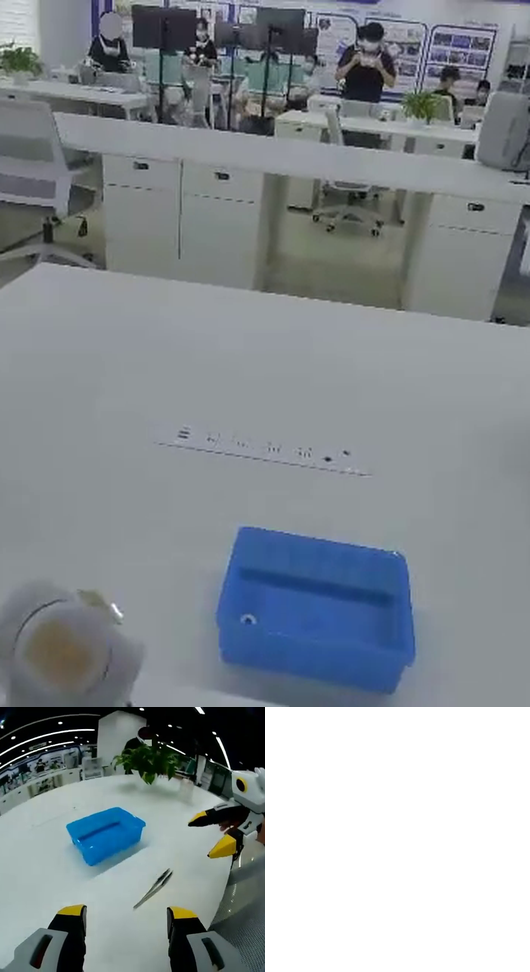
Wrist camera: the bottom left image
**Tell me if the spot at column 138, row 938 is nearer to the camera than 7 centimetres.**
No

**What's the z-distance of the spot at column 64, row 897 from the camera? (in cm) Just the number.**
17.3

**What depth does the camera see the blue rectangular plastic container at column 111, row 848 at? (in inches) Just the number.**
9.8

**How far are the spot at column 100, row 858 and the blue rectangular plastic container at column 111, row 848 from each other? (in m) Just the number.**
0.031

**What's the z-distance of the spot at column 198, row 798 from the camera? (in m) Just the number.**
0.787

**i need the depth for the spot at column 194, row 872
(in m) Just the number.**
0.247

